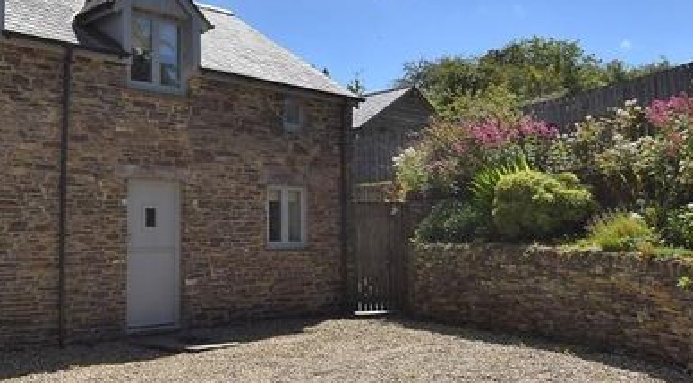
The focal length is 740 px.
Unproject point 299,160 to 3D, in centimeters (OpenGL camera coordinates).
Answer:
(-94, 61, -1431)

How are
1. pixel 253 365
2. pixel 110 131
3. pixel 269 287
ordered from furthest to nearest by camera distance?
pixel 269 287, pixel 110 131, pixel 253 365

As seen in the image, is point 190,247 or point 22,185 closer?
point 22,185

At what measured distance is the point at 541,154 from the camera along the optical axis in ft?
46.0

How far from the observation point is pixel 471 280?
1305cm

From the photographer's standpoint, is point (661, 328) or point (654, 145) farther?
point (654, 145)

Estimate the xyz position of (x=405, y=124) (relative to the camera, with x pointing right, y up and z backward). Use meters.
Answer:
(2.44, 2.96, -33.05)

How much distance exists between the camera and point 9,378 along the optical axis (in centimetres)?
841

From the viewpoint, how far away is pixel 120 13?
451 inches

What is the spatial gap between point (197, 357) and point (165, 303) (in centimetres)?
223

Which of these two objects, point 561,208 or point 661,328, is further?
point 561,208

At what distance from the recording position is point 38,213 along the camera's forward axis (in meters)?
10.2

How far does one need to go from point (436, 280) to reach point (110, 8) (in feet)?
24.2

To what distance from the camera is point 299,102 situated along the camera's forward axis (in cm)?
1449

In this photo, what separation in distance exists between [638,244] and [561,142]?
3.76m

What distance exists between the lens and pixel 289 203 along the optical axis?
47.2 feet

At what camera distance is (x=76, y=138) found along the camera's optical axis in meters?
10.7

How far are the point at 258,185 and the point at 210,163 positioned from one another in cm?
117

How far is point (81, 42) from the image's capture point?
10.8 m

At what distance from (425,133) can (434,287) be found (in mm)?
3799

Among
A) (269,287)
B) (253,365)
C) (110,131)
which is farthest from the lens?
(269,287)

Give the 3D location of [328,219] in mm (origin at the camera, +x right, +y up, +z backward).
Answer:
(-408, -539, -14851)

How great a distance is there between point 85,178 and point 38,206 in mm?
870
